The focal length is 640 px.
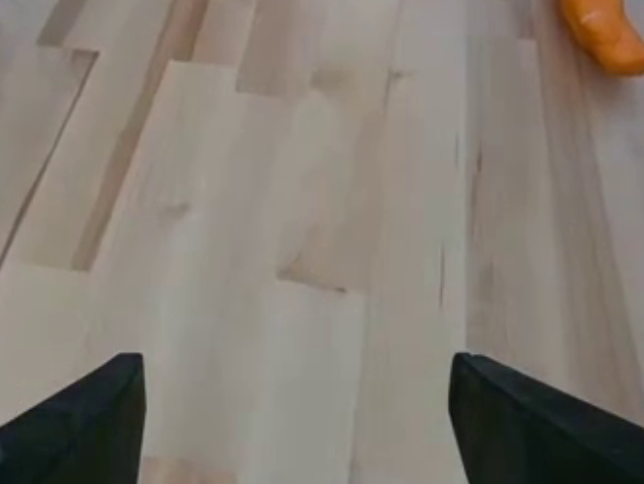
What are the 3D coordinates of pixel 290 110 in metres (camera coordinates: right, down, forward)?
(-0.019, -0.075, 0.367)

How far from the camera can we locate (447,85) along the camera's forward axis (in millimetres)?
390

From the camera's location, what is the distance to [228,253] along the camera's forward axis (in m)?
0.31

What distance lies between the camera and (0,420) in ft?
0.81

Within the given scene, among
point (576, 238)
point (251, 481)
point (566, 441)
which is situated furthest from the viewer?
point (576, 238)

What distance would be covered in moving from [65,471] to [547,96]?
0.38 meters

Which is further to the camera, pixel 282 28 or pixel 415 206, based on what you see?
pixel 282 28

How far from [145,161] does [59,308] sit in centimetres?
9.6

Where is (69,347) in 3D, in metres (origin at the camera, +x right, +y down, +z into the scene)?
(-0.113, 0.047, 0.270)

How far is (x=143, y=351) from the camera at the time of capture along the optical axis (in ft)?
0.90

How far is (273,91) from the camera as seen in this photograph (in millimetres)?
374

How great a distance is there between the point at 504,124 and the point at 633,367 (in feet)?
0.49

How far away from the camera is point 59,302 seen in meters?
0.28

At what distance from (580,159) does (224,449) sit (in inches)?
9.73

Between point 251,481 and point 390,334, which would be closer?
point 251,481

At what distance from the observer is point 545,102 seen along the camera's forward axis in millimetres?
389

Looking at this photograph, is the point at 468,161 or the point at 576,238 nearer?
the point at 576,238

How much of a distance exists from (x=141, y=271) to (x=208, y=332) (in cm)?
4.6

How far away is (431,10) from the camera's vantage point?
0.43 m

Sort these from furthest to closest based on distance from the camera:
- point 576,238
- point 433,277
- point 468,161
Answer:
point 468,161 > point 576,238 > point 433,277

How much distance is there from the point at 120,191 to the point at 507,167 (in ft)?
0.68

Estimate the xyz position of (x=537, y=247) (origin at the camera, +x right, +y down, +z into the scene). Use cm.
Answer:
(10.4, 0.3, 32.7)

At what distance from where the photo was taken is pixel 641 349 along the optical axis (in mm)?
299
